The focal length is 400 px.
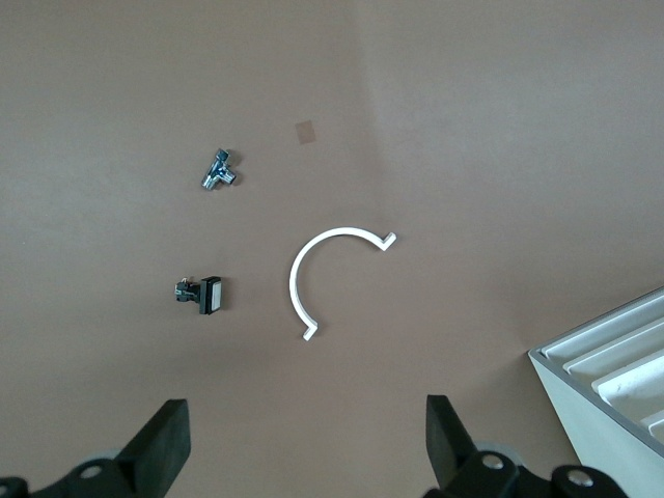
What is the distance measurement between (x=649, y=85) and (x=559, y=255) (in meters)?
0.265

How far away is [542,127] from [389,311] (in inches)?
13.51

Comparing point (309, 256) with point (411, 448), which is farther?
point (411, 448)

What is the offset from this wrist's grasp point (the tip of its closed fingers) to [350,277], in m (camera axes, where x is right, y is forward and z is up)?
(0.032, 0.429, 0.027)

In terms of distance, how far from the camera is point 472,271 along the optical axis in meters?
0.593

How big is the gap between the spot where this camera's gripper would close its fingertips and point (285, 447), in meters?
0.525

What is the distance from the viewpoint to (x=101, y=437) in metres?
0.622

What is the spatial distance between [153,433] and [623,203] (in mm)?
673

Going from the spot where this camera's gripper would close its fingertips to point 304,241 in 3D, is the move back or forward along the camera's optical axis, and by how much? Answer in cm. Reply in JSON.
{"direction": "forward", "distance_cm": 42.2}

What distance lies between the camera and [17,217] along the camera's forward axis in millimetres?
580

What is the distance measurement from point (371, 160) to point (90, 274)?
1.463ft

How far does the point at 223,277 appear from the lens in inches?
23.31

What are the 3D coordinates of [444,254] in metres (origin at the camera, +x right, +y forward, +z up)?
(0.160, 0.590, -0.002)

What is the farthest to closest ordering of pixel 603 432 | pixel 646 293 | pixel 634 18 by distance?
pixel 646 293 → pixel 634 18 → pixel 603 432

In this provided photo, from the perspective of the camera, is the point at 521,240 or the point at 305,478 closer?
the point at 521,240

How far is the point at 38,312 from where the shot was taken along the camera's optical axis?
59.8 cm

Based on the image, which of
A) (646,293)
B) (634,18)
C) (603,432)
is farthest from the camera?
(646,293)

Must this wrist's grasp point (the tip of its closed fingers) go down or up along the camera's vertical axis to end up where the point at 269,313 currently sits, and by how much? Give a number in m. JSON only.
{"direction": "down", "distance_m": 0.027}

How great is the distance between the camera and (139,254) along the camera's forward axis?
0.588 m

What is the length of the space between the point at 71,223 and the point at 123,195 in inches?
3.54

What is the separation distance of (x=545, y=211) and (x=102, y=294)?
66.5 centimetres

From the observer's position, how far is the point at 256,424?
0.621 m

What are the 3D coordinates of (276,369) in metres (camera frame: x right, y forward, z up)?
(-0.089, 0.610, -0.177)

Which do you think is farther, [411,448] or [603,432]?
[411,448]

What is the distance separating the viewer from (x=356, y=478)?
2.078 ft

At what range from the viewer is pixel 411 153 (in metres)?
0.572

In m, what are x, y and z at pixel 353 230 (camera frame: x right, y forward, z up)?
(0.026, 0.575, 0.033)
